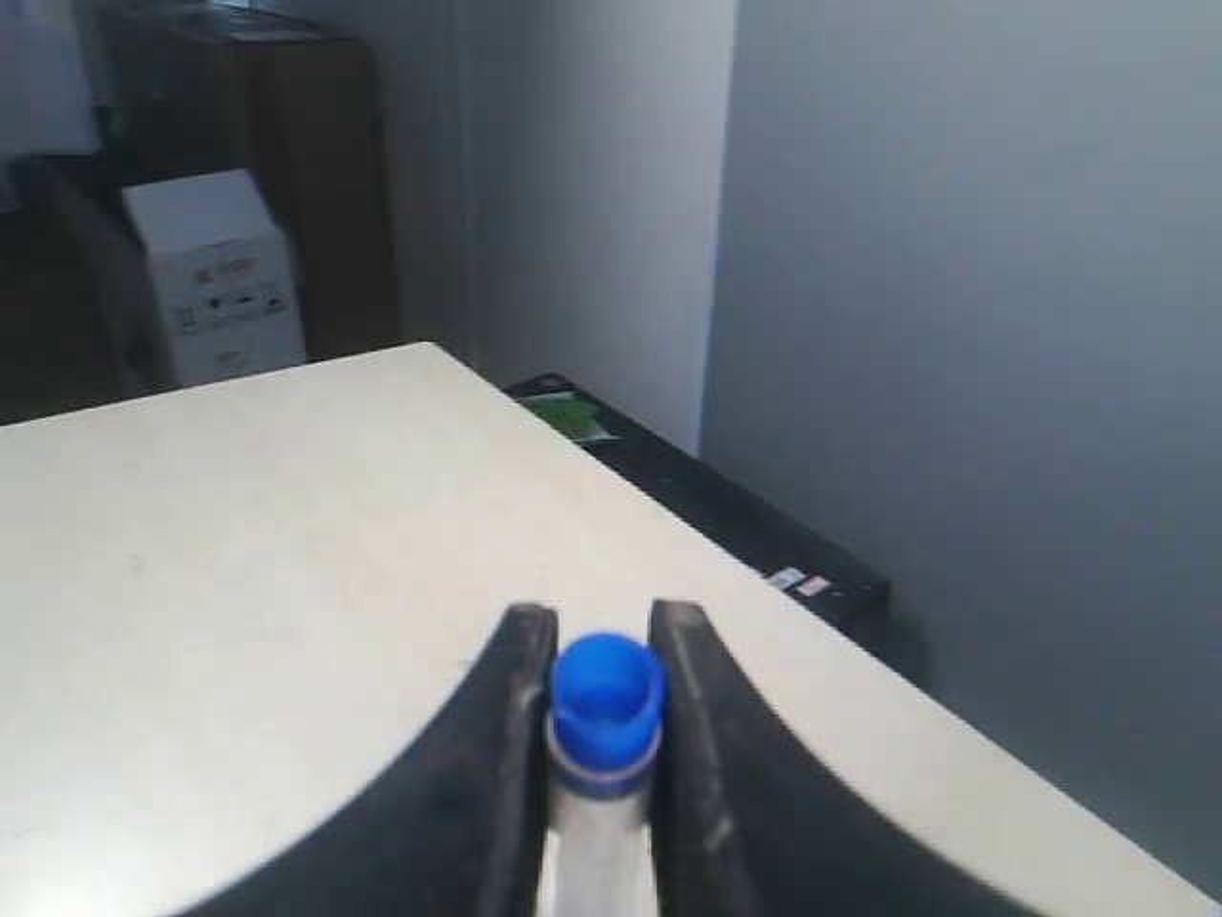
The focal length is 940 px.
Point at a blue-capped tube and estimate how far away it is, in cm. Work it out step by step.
Position in the image: (608, 679)
Edges: (553, 771), (650, 782)
Apparent span = √((650 - 553)² + (782 - 771)²) = 98 px
Real span ≈ 1.0 cm
Depth = focal length × real span / apparent span = 940 × 1.0 / 98 = 9.6 cm
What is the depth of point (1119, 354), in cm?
68.4
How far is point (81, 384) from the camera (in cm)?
173.5
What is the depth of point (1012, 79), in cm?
69.3
